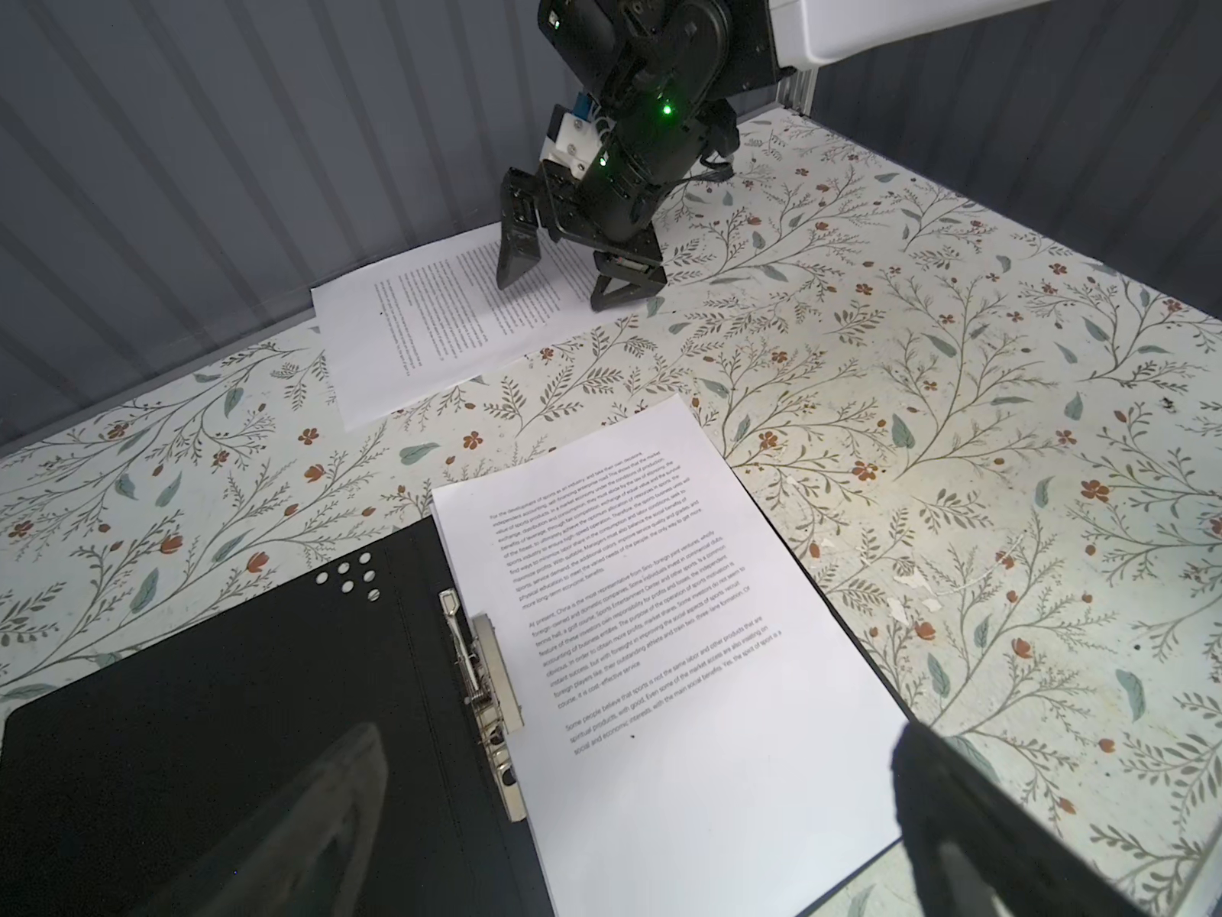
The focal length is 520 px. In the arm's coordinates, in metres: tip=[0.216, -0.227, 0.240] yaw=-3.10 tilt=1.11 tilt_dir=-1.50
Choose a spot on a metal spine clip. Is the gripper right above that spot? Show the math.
Metal spine clip: pixel (490, 698)
Where the gripper would land: (655, 834)
Gap right in the image: about -0.098 m
Gap up in the image: about 0.064 m
Image right, in the arm's axes = (cos(yaw), sin(yaw)) = (cos(-3.10), sin(-3.10)) = (-0.999, -0.042)
Image up, in the arm's axes = (-sin(yaw), cos(yaw)) = (0.042, -0.999)
Move = gap right * image right + gap up * image up = -0.098 * (-0.999, -0.042) + 0.064 * (0.042, -0.999) = (0.101, -0.060) m
Goal = tip + move = (0.216, -0.227) + (0.101, -0.060) = (0.317, -0.287) m
Length of the move = sqrt(0.101^2 + (-0.060)^2) = 0.117 m
Lined up (within 0.02 m)? 0.117 >= 0.02, so no
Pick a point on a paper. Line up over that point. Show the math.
Paper: pixel (704, 743)
Where the gripper would land: (655, 834)
Gap right in the image: about 0.030 m
Gap up in the image: about 0.041 m
Image right, in the arm's axes = (cos(yaw), sin(yaw)) = (cos(-3.10), sin(-3.10)) = (-0.999, -0.042)
Image up, in the arm's axes = (-sin(yaw), cos(yaw)) = (0.042, -0.999)
Move = gap right * image right + gap up * image up = 0.030 * (-0.999, -0.042) + 0.041 * (0.042, -0.999) = (-0.028, -0.042) m
Goal = tip + move = (0.216, -0.227) + (-0.028, -0.042) = (0.188, -0.269) m
Length of the move = sqrt((-0.028)^2 + (-0.042)^2) = 0.050 m
Lined up before the move (within 0.02 m)? 0.050 >= 0.02, so no
